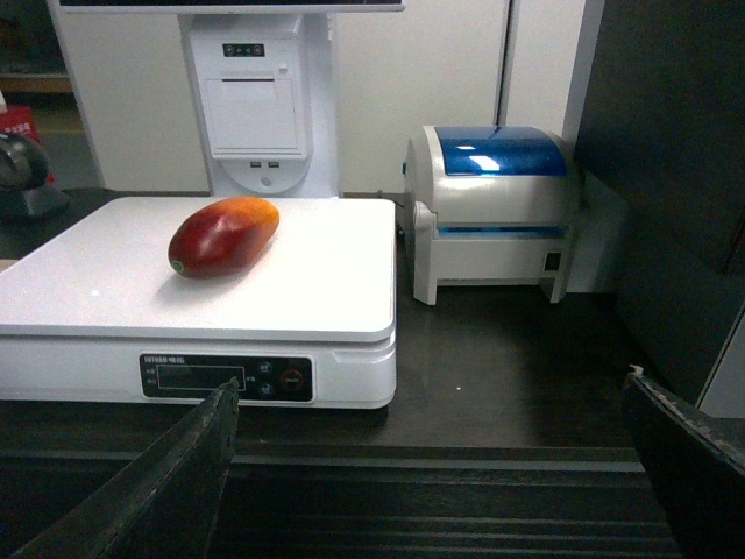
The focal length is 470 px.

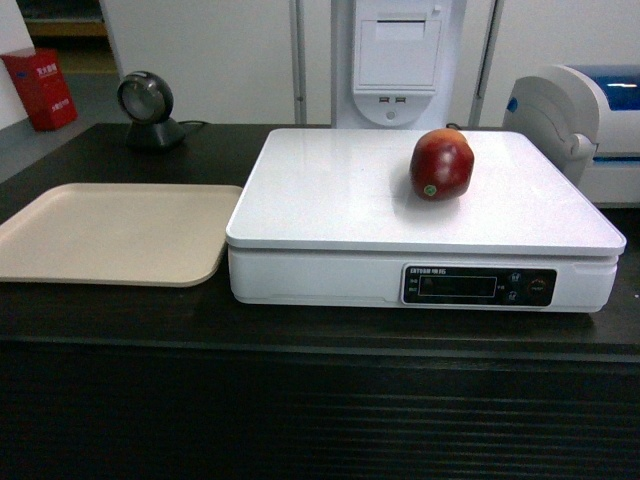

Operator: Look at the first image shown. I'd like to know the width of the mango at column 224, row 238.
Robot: 66 millimeters
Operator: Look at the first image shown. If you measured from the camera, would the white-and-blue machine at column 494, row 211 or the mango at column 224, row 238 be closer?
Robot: The mango
